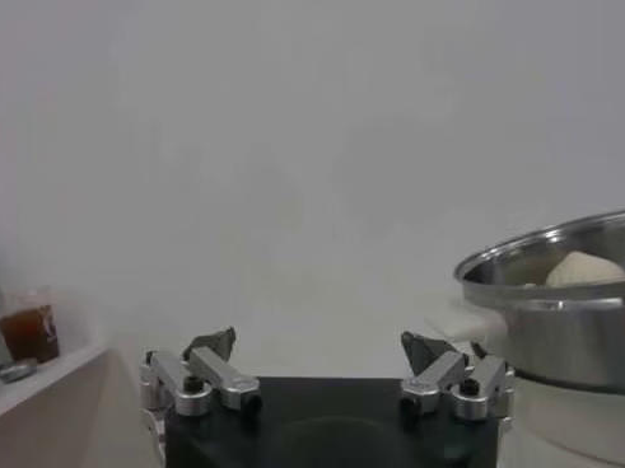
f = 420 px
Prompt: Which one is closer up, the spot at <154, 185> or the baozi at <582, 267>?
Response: The baozi at <582, 267>.

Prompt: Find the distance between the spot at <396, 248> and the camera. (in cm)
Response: About 70.9 cm.

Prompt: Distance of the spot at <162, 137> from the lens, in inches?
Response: About 28.0 in.

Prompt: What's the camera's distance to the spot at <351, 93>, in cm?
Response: About 69.1 cm.

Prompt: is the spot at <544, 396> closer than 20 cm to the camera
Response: No.

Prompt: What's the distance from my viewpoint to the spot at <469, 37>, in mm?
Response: About 672 mm.

